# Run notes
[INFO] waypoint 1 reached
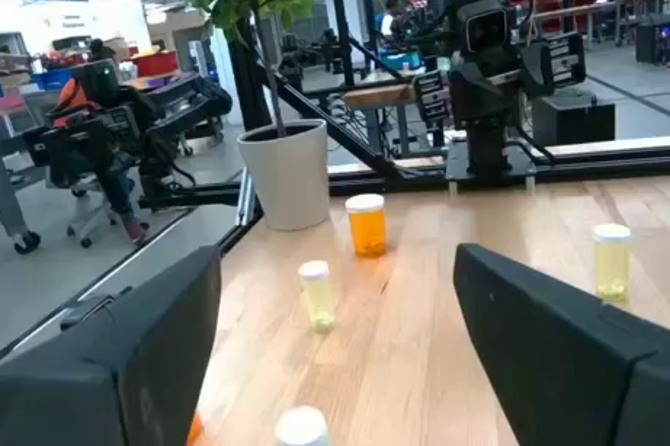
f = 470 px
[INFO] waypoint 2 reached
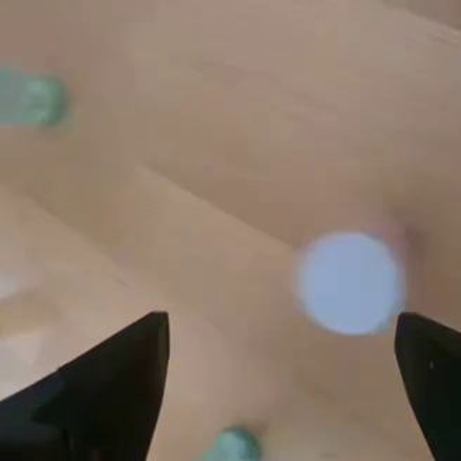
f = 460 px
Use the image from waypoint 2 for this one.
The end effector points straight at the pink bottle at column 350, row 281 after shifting 0.015 m to the right and 0.008 m up.
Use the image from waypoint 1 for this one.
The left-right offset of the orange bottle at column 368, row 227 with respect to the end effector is 0.058 m to the right.
